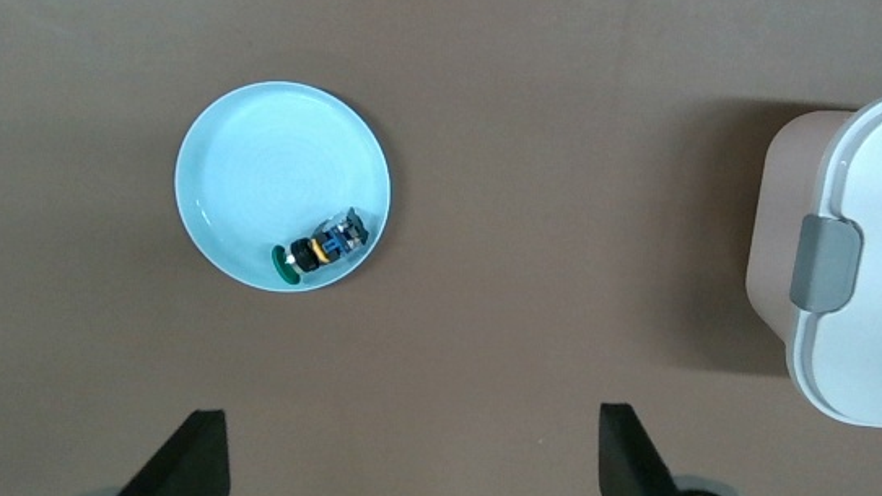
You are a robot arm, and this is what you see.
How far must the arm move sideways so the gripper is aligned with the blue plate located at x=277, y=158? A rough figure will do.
left 15 cm
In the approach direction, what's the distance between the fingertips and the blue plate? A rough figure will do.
about 39 cm
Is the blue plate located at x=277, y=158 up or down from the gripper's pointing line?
up
